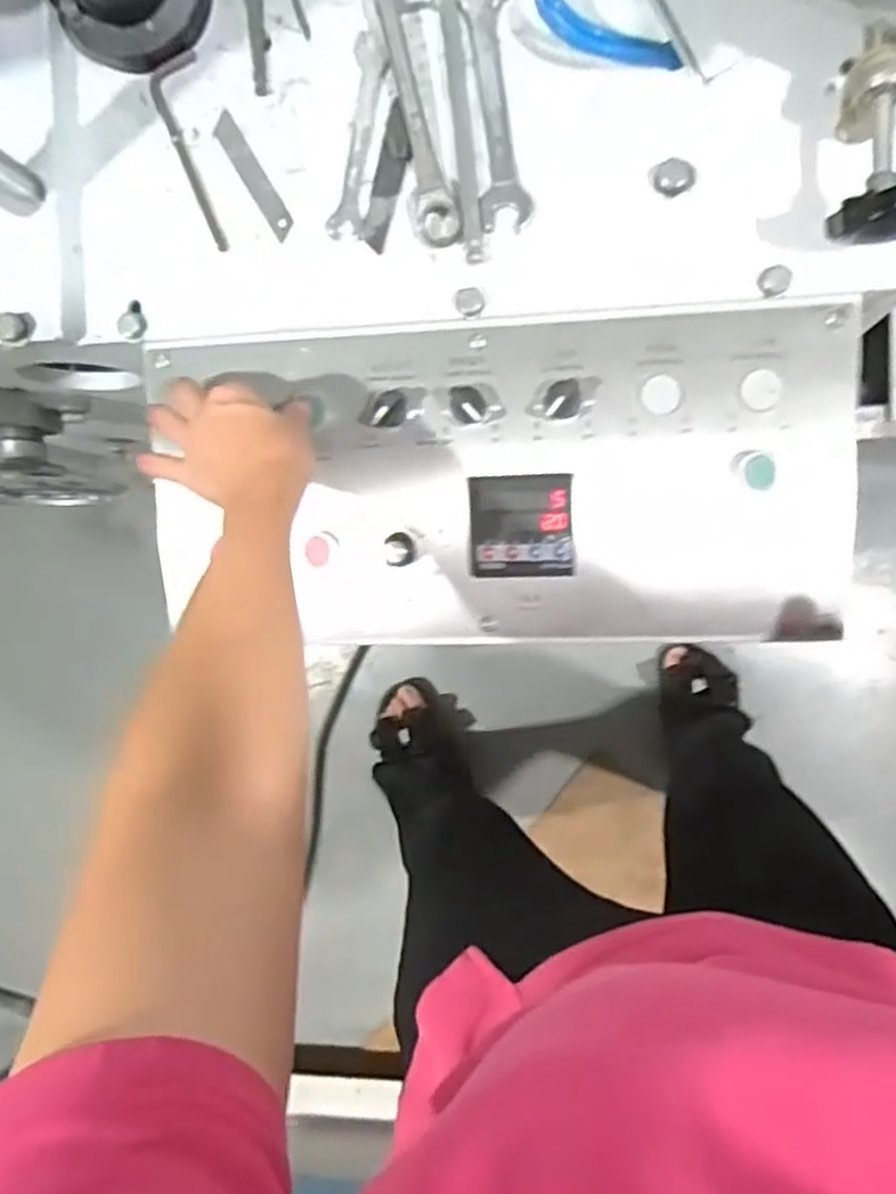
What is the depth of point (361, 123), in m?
0.554
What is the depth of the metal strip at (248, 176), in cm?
57.4
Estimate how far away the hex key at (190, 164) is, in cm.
57.8
